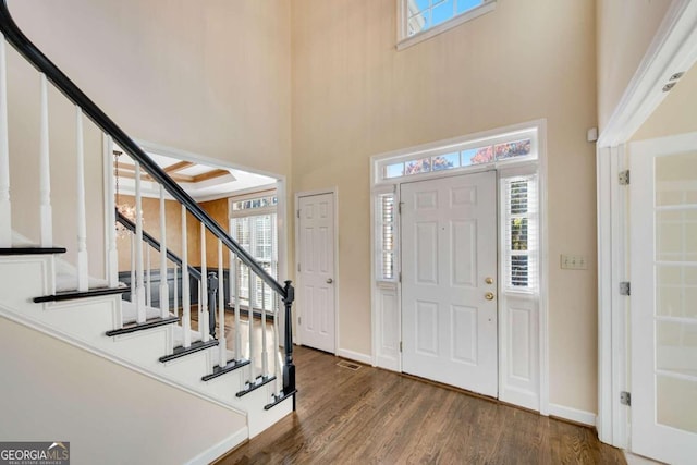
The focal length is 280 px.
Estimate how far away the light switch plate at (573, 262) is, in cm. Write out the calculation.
Endpoints: (559, 261), (587, 263)
True size ≈ 21.0 cm
Apparent size = sqrt((587 - 559)^2 + (263 - 261)^2) = 28 px
Distance from the camera = focal length * true size / apparent size = 280 * 21.0 / 28 = 210.0 cm
